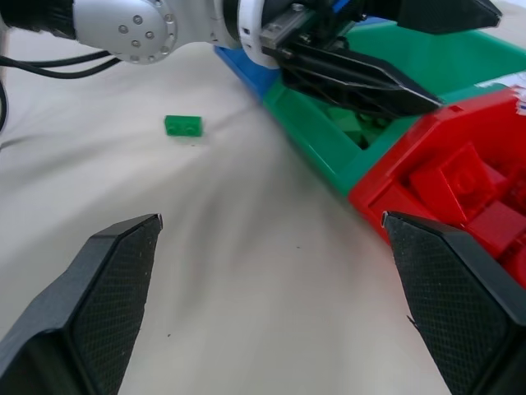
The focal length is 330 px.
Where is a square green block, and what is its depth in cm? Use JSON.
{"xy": [183, 127], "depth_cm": 28.6}
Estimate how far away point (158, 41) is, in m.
0.205
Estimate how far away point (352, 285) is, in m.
0.197
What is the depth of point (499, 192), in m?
0.196
